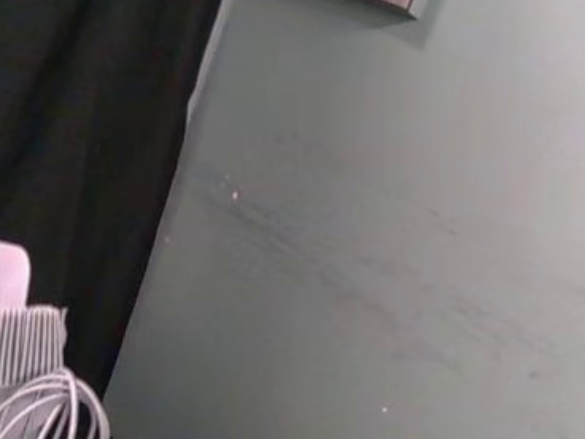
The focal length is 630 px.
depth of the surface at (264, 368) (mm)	841
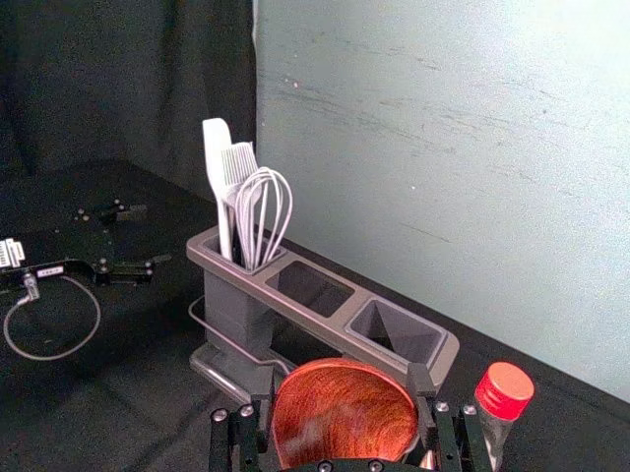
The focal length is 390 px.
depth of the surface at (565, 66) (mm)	597
